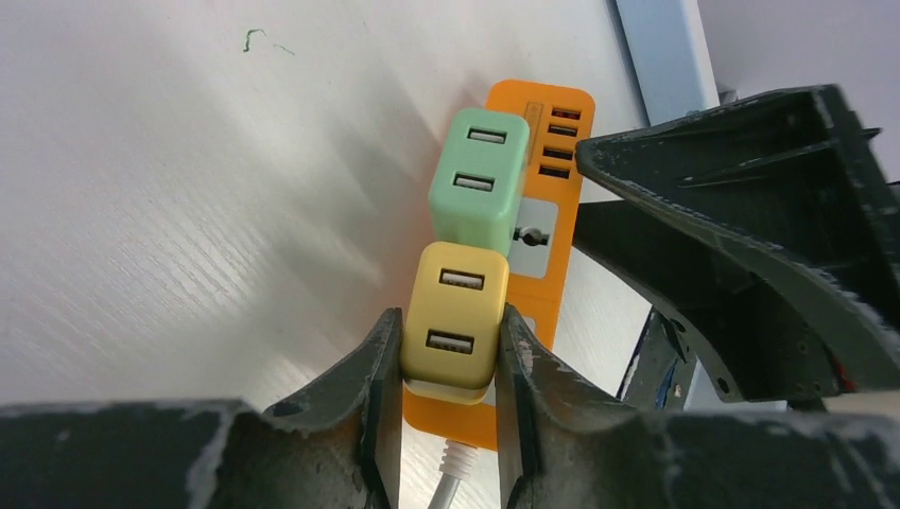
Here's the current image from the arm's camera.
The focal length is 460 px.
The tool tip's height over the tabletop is 4.7 cm.
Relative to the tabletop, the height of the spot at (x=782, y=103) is 12.5 cm.
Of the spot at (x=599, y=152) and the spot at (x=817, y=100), the spot at (x=817, y=100) is higher.
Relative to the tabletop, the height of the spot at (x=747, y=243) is 11.8 cm.
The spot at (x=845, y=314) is 14.2 cm above the tabletop.
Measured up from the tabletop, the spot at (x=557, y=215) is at 5.5 cm.
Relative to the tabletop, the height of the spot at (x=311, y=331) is 0.0 cm.
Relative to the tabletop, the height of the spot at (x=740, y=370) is 10.3 cm.
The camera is 15.3 cm above the tabletop.
